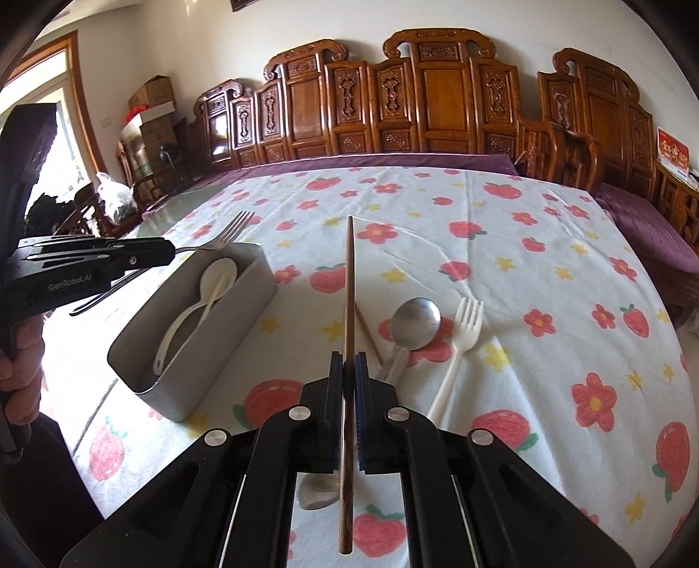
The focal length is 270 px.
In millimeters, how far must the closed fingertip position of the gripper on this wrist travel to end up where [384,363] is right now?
91

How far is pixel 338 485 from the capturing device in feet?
0.463

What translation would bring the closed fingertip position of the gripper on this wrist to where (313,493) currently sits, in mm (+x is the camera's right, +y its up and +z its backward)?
(-23, -88, -6)

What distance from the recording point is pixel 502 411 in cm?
16.3

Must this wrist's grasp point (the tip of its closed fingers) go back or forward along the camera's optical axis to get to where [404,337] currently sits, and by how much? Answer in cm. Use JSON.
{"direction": "forward", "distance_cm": 9.5}

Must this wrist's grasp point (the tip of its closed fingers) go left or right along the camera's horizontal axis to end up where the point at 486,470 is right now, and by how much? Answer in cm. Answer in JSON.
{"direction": "right", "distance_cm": 3.5}

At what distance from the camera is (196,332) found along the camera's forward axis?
0.661 feet

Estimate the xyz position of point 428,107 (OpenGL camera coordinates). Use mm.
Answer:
(357, 832, -946)

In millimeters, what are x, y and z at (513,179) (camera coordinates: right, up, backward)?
(361, 252, -467)

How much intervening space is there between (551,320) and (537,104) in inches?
47.10

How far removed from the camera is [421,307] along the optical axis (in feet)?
0.761

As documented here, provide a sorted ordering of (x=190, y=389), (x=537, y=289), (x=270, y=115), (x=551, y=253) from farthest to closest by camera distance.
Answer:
(x=270, y=115)
(x=551, y=253)
(x=537, y=289)
(x=190, y=389)

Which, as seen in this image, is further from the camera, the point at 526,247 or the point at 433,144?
the point at 433,144

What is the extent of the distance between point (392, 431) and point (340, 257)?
279 mm

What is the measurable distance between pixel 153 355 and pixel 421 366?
0.988ft

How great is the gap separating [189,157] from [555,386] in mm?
2288

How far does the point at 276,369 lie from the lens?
22.8 cm

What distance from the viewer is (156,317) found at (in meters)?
0.266

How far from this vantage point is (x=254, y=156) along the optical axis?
4.648ft

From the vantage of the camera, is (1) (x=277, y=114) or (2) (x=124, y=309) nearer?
(2) (x=124, y=309)

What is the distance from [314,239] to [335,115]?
1.097 metres

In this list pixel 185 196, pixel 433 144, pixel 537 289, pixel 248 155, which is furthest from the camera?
pixel 248 155

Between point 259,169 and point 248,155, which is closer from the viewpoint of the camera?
point 259,169

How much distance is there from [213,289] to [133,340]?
123mm

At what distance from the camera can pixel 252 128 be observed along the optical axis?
1.324 metres

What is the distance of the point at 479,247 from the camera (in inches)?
12.12

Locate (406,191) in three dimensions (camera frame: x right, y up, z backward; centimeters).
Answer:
(10.8, 19.3, -46.6)
